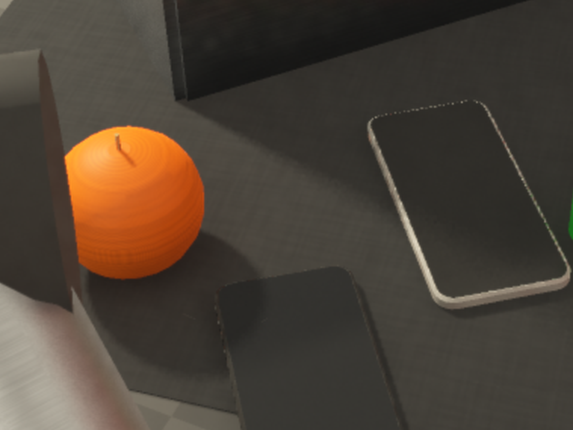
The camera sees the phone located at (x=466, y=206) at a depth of 758 mm.
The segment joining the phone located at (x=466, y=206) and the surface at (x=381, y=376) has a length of 130 mm.
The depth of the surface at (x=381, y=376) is 675 mm.
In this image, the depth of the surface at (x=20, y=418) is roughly 350 mm.
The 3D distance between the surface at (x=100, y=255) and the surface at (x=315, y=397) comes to 134 mm.
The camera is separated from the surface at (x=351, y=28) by 864 mm.
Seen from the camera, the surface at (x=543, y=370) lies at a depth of 684 mm.
